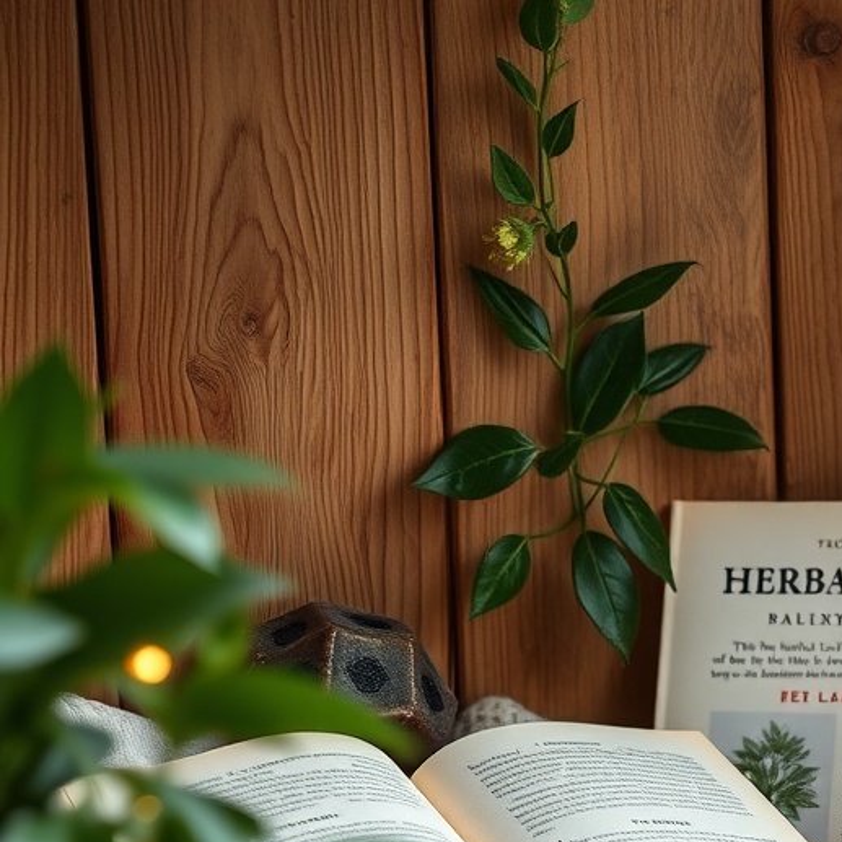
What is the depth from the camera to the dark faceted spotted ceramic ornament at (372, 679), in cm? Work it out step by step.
Edges: (257, 627), (453, 732)
Physical size across the view ≈ 9.6 cm
Size in the image = √((453 − 257)² + (732 − 627)²) = 222 px
Focal length ≈ 3870 px
Depth = focal length × physical size ÷ size in the image = 3870 × 9.6 ÷ 222 = 167.4 cm
